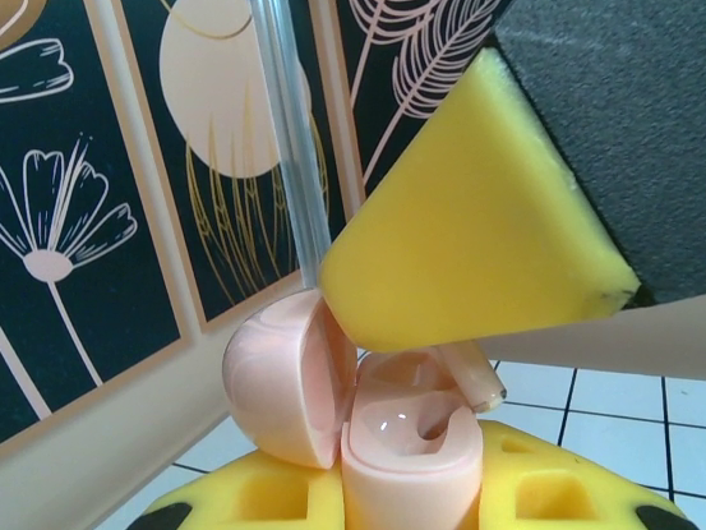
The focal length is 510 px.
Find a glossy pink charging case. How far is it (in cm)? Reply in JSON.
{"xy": [409, 493], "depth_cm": 6.9}
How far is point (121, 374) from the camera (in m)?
0.540
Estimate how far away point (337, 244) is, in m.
0.069
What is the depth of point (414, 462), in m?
0.071
